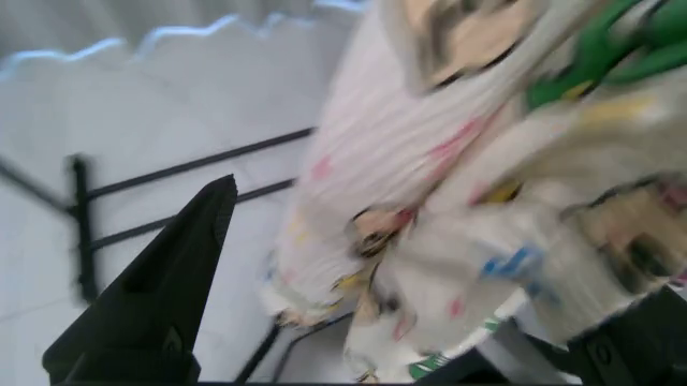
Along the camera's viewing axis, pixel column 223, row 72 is 109.4 centimeters out.
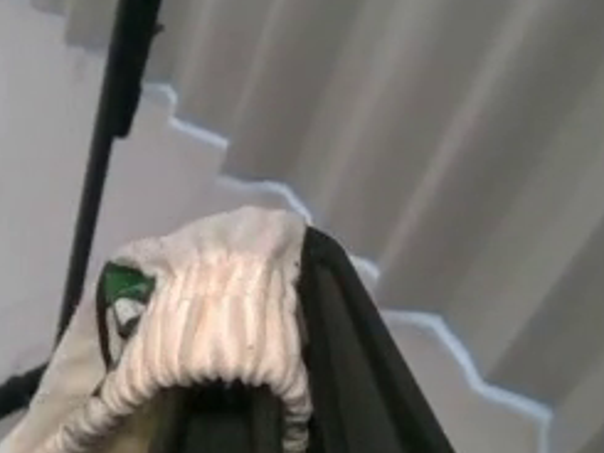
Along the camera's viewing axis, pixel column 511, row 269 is 135.0 centimeters out.
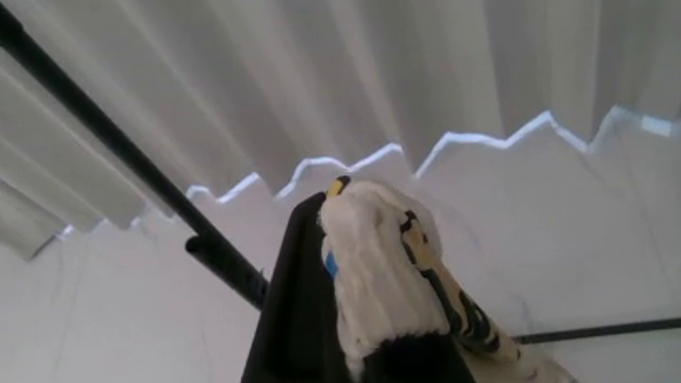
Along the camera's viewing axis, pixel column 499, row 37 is 117.9 centimeters out.
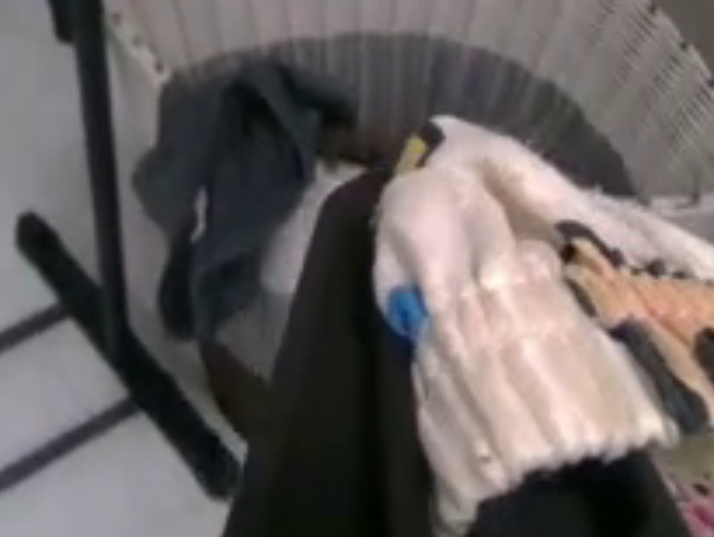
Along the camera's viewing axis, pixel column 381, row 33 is 104.6 centimeters out.
